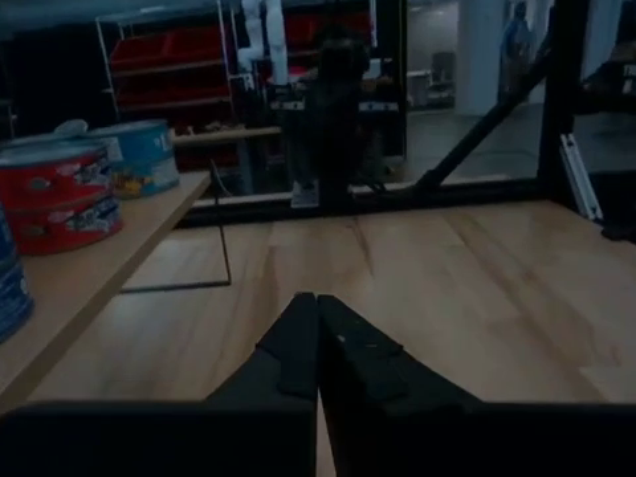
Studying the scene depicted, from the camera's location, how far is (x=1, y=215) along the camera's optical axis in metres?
0.183

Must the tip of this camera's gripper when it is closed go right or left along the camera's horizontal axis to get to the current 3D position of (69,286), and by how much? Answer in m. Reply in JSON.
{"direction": "left", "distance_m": 0.138}

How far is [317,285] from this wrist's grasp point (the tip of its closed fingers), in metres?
0.412

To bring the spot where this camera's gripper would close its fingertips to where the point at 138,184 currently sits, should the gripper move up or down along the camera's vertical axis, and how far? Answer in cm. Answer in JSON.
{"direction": "up", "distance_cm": 7.1}

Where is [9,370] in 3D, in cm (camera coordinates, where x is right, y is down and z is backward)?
(-12.0, 5.2, -15.7)

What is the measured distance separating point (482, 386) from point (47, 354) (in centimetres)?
30.6

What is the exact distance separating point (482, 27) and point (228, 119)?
2728mm

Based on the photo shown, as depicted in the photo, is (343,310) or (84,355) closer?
(343,310)

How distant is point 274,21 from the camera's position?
8.933 feet

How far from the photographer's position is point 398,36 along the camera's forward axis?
3.475 m

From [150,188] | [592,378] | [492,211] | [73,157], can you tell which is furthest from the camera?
[492,211]

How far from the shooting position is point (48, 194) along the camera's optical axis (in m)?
0.261

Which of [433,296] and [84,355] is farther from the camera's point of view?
[433,296]

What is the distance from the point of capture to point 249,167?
124.04 inches

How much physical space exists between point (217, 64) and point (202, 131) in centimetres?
88.5

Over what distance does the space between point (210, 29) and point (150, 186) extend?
3504mm

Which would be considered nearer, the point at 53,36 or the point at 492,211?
the point at 492,211

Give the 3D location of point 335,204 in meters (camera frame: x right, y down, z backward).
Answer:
(0.030, -0.059, -0.757)

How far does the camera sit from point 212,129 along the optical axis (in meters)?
2.965

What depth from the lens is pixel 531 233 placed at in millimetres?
622

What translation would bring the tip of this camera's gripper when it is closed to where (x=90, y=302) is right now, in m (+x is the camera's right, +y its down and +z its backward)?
(-0.117, 0.013, -0.100)

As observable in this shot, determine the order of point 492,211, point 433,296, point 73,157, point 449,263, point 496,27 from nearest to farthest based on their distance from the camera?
point 73,157 < point 433,296 < point 449,263 < point 492,211 < point 496,27

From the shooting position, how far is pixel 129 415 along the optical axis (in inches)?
1.32

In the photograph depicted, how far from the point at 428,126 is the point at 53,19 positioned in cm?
368.5

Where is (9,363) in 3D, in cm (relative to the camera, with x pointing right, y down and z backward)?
(-12.3, 5.0, -16.1)

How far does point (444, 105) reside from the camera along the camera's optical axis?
453.3cm

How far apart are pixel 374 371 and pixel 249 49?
3003 mm
